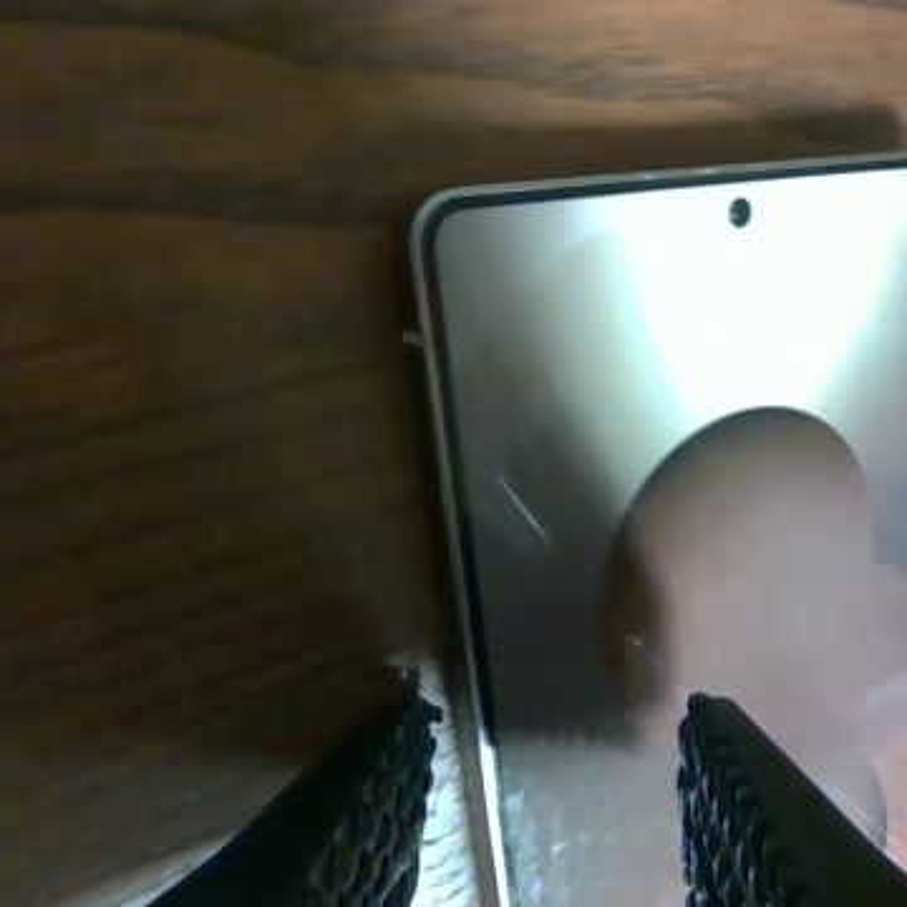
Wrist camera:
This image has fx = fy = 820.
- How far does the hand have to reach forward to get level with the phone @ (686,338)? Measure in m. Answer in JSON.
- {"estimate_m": 0.024}
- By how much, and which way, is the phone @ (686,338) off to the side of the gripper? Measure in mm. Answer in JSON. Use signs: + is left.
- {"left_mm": -17}
